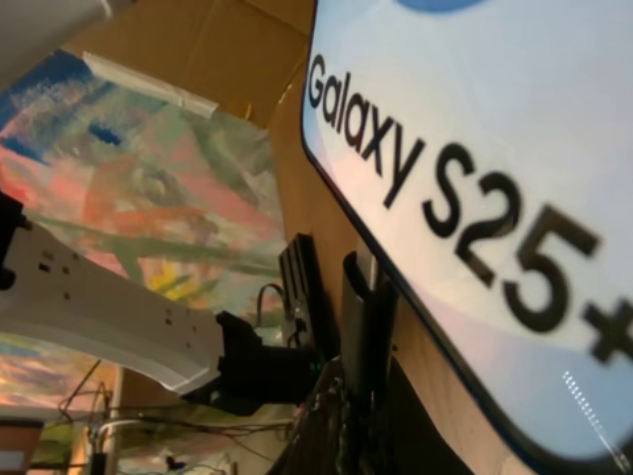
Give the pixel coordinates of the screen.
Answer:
(553,158)

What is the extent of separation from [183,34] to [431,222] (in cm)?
81.9

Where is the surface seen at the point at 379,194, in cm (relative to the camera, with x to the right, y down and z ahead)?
(0.8, -0.5, 5.1)

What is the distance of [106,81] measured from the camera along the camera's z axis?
2.626 feet

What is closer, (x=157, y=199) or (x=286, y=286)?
(x=286, y=286)

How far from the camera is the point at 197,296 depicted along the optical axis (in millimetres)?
1366

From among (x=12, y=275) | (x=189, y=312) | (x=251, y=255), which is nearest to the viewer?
(x=12, y=275)

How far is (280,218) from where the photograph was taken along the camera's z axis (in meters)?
1.150

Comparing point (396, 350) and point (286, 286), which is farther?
point (286, 286)

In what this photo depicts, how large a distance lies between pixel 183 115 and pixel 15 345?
728 millimetres

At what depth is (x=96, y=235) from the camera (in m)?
1.098

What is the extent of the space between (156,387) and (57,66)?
64.1 cm

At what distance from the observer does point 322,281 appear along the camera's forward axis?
57.2 centimetres

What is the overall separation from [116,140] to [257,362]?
25.97 inches

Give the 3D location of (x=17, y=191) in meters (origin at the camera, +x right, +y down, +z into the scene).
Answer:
(-0.631, -0.097, 0.957)

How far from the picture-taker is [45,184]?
95.4 cm

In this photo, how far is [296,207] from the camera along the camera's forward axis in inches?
27.14

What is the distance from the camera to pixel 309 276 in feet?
1.880
